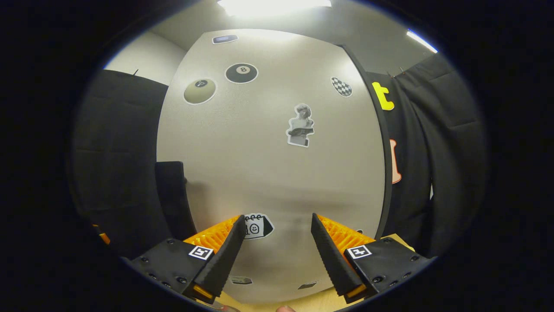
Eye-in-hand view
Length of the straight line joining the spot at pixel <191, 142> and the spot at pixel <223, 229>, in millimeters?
104mm
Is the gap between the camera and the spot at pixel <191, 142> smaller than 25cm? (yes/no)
yes
